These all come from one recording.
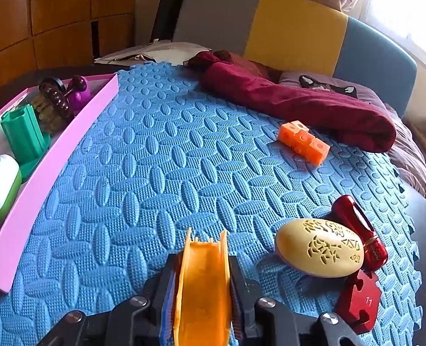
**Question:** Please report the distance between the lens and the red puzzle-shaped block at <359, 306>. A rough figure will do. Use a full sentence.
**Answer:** The camera sees the red puzzle-shaped block at <359, 306> at a depth of 10 cm.

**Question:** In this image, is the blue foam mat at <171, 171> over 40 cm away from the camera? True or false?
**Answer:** False

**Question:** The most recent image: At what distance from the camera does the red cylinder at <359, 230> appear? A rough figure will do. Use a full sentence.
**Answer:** The estimated depth of the red cylinder at <359, 230> from the camera is 14 cm.

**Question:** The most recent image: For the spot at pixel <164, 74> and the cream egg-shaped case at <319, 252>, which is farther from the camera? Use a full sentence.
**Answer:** Comparing how far the spot at pixel <164, 74> and the cream egg-shaped case at <319, 252> are from the camera, the farther is the spot at pixel <164, 74>.

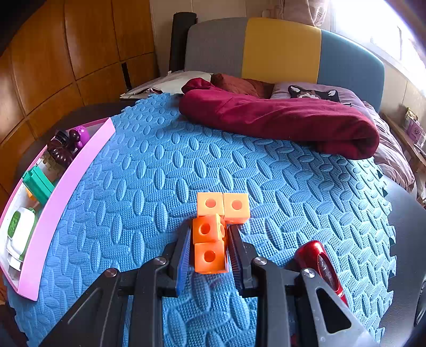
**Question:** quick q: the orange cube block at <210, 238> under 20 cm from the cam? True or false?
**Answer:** True

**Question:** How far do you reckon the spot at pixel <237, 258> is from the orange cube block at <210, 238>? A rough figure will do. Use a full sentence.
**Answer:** As the crow flies, the spot at pixel <237, 258> to the orange cube block at <210, 238> is 3 cm.

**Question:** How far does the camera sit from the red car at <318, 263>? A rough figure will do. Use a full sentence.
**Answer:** The distance from the camera to the red car at <318, 263> is 9 cm.

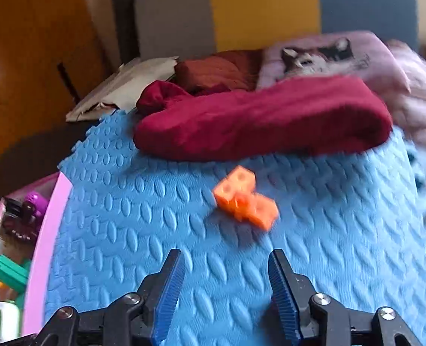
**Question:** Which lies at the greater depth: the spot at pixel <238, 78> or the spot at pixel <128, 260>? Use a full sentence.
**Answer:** Comparing how far the spot at pixel <238, 78> and the spot at pixel <128, 260> are from the camera, the farther is the spot at pixel <238, 78>.

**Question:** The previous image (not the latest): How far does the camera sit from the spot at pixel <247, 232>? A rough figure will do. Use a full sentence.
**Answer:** Seen from the camera, the spot at pixel <247, 232> lies at a depth of 13 cm.

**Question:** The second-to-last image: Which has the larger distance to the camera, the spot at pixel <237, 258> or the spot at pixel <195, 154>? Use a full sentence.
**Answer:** Of the pair the spot at pixel <237, 258> and the spot at pixel <195, 154>, the one farther out is the spot at pixel <195, 154>.

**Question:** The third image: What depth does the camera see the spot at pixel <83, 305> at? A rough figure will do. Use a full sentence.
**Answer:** Along the camera's viewing axis, the spot at pixel <83, 305> is 18 cm out.

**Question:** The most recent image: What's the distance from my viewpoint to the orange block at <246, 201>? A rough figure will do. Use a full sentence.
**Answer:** The camera sees the orange block at <246, 201> at a depth of 20 cm.

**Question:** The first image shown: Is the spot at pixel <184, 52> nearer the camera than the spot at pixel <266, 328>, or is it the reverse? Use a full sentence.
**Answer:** Checking the spot at pixel <184, 52> against the spot at pixel <266, 328>, the one with less depth is the spot at pixel <266, 328>.

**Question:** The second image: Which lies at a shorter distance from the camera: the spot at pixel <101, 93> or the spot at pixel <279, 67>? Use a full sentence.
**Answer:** Comparing how far the spot at pixel <101, 93> and the spot at pixel <279, 67> are from the camera, the nearer is the spot at pixel <279, 67>.

